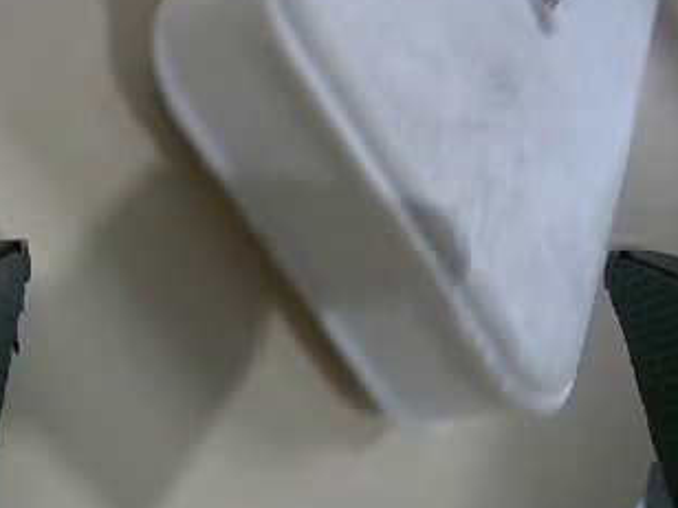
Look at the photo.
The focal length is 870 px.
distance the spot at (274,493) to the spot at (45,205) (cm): 5.2
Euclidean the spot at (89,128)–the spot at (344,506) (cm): 6.9
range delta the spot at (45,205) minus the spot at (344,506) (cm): -2.9
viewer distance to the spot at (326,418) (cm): 13.7
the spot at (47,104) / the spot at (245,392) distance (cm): 4.9
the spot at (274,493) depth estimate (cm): 12.5
